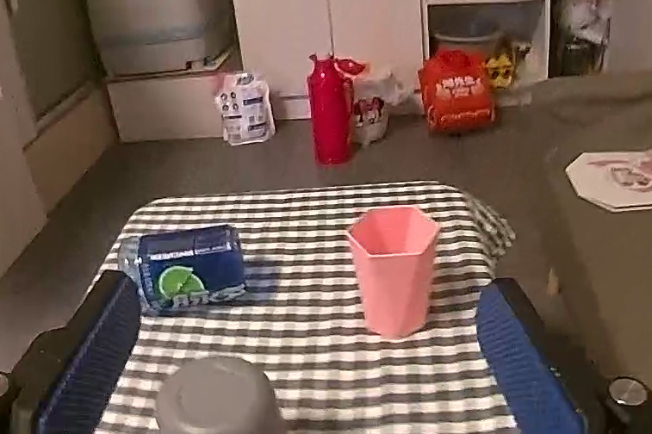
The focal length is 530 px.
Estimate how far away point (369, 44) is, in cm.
191.5
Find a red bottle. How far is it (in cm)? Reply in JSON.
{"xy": [327, 86], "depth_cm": 160.9}
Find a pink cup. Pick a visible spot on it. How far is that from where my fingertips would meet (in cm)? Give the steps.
Where the fingertips would meet: at (315, 284), depth: about 12.9 cm
Pink cup: at (394, 238), depth: about 41.9 cm
Forward = object depth - fingertip depth = 41.9 - 12.9 = 29.0 cm
Right of the fingertips: about 6.6 cm
Down from the fingertips: about 4.3 cm
Distance = sqrt(forward^2 + right^2 + down^2) = sqrt(29.0^2 + 6.6^2 + 4.3^2) = 30.1 cm
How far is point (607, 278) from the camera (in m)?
0.686
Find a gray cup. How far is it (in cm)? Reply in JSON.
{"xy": [222, 424], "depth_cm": 24.2}
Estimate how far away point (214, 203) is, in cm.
62.4
